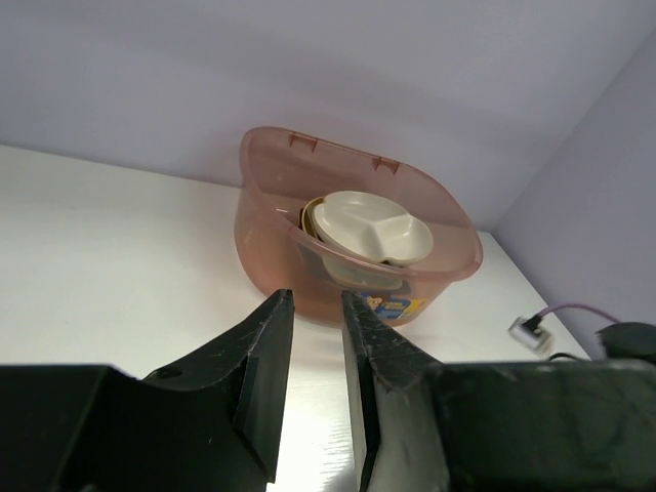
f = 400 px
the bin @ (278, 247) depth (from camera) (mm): 517
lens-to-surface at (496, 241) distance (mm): 1062
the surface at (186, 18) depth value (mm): 573
